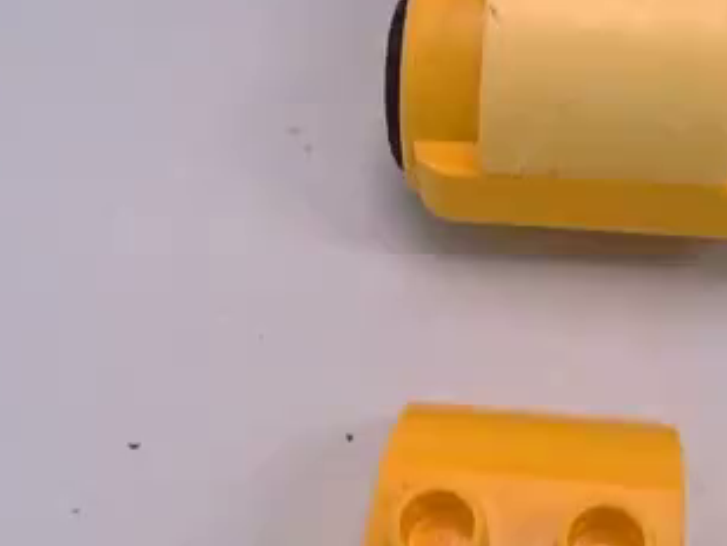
In camera coordinates, pixel (354, 389) has a depth of 5.0 inches.
Measured from the camera, pixel (12, 373) is 5.4 inches away.
Pixel (85, 530) is at a depth of 4.7 inches.
In this photo, of pixel (210, 123) and pixel (412, 88), the more distant one is pixel (210, 123).
The Euclidean distance from pixel (412, 88) to pixel (716, 172) measures 1.6 inches.
The distance from pixel (12, 373) to pixel (354, 389) is 1.9 inches.
Seen from the camera, pixel (716, 172) lies at a depth of 4.4 inches.
The camera depth at pixel (10, 518) is 4.8 inches.
